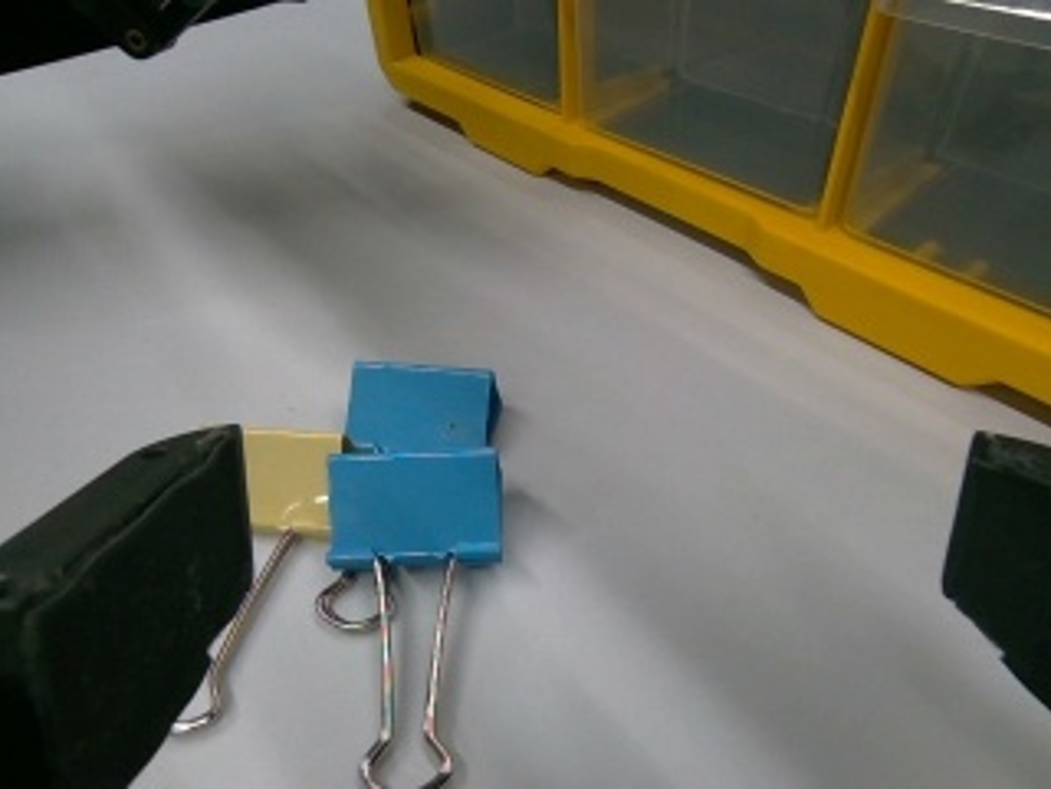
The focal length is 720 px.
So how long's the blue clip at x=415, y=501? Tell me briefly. Around 4.0 cm, longest side.
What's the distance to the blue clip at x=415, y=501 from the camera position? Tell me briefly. 17.2 cm, roughly.
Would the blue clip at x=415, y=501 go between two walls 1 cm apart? no
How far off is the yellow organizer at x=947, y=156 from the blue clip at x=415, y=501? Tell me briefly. The distance is about 16.7 cm.
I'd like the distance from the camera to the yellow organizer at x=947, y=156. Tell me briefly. The camera is 19.0 cm from the yellow organizer at x=947, y=156.
